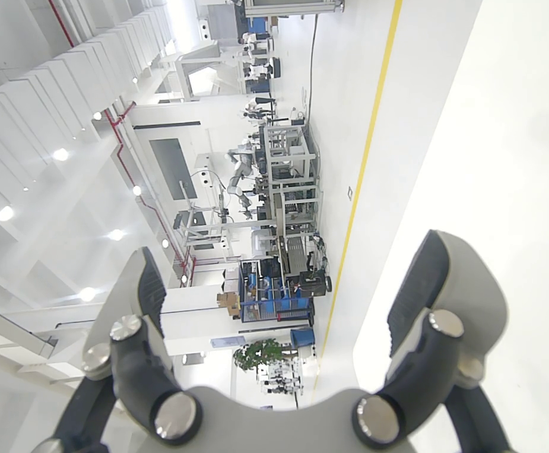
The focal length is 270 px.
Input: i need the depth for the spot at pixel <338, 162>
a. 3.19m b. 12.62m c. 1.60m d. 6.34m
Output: a.
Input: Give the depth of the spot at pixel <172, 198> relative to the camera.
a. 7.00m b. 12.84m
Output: a.
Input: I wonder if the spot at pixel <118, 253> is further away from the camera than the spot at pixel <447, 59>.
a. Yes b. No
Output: a.
